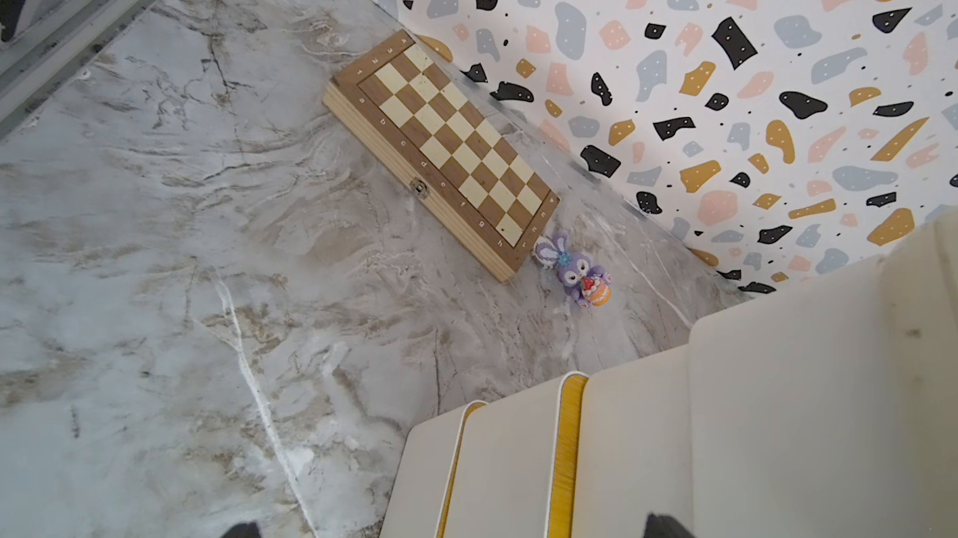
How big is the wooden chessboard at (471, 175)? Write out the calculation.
True size: about 23.6 cm
Endpoints: (358, 59), (535, 240)
Size in pixels = sqrt((535 - 358)^2 + (240 - 59)^2) = 253 px
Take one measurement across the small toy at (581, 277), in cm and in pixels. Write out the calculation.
True size: about 9.4 cm
Endpoints: (541, 237), (606, 302)
Size in pixels = sqrt((606 - 541)^2 + (302 - 237)^2) = 92 px
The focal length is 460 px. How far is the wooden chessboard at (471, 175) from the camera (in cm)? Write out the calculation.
Distance from the camera = focal length * true size / size in pixels = 460 * 23.6 / 253 = 42.9 cm
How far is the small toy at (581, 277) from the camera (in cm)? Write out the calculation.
Distance from the camera = focal length * true size / size in pixels = 460 * 9.4 / 92 = 47.0 cm
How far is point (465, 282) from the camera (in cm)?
44.2
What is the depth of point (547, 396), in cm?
22.1
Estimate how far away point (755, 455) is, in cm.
14.0
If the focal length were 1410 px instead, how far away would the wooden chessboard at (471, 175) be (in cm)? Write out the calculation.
Distance from the camera = focal length * true size / size in pixels = 1410 * 23.6 / 253 = 131.5 cm
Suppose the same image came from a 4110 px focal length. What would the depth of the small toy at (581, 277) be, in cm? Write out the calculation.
Distance from the camera = focal length * true size / size in pixels = 4110 * 9.4 / 92 = 419.9 cm
